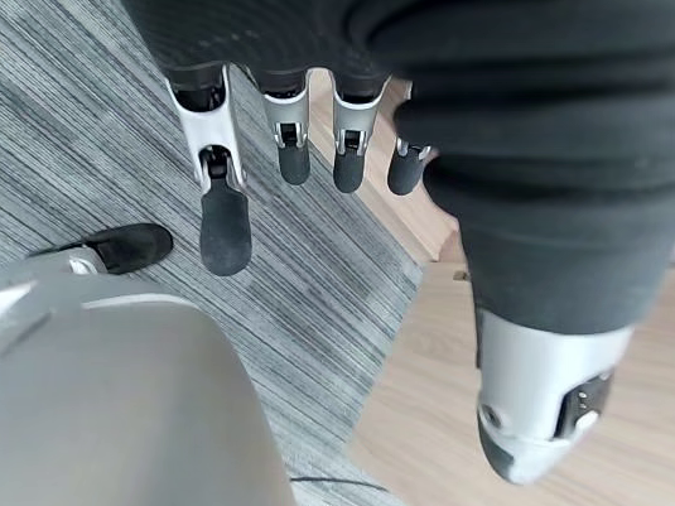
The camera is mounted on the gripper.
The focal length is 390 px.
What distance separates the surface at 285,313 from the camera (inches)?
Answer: about 28.0 in
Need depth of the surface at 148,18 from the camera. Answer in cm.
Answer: about 7.2 cm
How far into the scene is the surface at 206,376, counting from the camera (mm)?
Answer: about 121 mm
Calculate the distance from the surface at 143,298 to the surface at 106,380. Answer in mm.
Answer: about 46 mm
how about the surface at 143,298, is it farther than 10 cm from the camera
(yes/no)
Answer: yes
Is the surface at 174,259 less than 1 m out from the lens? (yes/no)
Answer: yes
